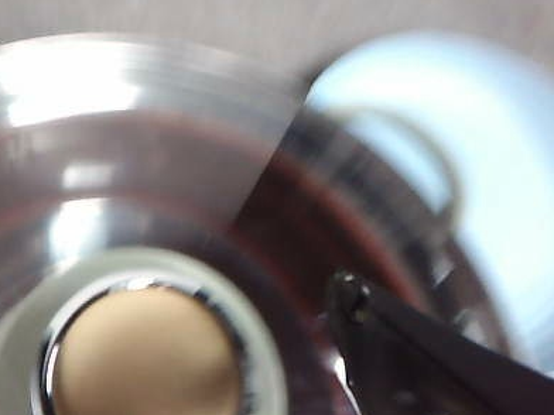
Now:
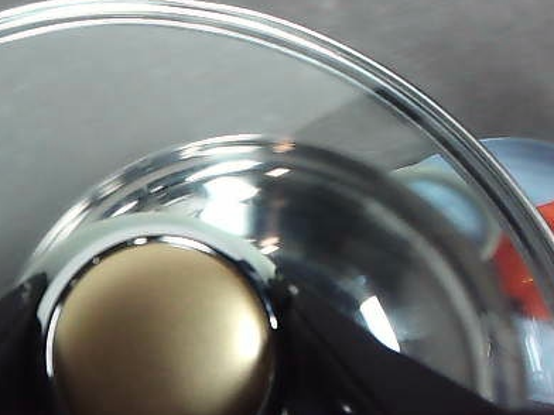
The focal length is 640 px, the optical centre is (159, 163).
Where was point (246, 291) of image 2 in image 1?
moved
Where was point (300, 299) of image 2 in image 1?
on the gripper
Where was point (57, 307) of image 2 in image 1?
moved
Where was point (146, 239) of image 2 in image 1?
moved
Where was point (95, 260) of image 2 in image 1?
moved
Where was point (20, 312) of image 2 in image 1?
on the gripper
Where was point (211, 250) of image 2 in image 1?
moved
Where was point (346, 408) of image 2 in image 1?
on the gripper
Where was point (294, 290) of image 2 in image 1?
on the gripper
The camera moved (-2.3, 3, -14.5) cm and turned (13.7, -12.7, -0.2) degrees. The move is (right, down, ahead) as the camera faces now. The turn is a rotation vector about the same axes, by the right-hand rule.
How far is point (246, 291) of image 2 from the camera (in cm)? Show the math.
In image 1: it moved, so can't triangulate
Depth by eye ≈ 10.9 cm
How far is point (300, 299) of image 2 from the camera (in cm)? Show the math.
In image 1: it moves with the camera, so can't triangulate
Depth by eye ≈ 11.3 cm
